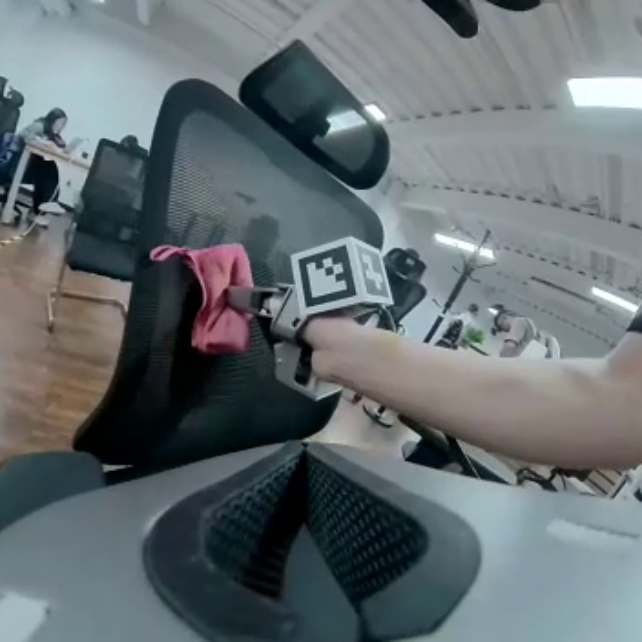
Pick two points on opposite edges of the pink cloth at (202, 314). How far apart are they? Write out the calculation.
Physical span ≈ 13.1 cm
Opposite edges: (200, 249), (204, 353)
Span in the image = √((204 - 200)² + (353 - 249)²) = 104 px
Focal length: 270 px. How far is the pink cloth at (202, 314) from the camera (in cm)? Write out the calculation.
Depth = focal length · physical span / span in the image = 270 · 13.1 / 104 = 34.0 cm
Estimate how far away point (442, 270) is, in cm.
458.7
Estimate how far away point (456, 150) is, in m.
2.83
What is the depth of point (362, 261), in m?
0.25
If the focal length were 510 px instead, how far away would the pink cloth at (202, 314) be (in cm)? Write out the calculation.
Depth = focal length · physical span / span in the image = 510 · 13.1 / 104 = 64.2 cm
